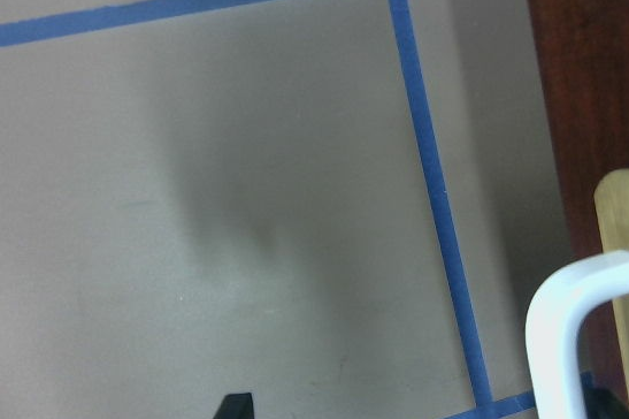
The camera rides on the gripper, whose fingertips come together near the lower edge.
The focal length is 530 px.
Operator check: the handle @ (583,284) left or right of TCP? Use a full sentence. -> To line up with the handle @ (583,284), the gripper must shift right.
